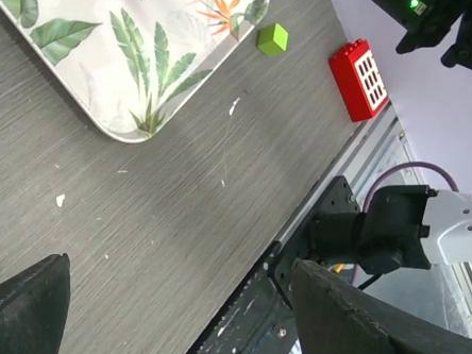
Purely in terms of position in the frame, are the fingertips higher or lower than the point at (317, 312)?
higher
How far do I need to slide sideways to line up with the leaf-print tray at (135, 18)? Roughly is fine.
left: 0.04 m
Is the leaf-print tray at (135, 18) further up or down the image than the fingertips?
up
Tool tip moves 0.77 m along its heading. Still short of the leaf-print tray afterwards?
no
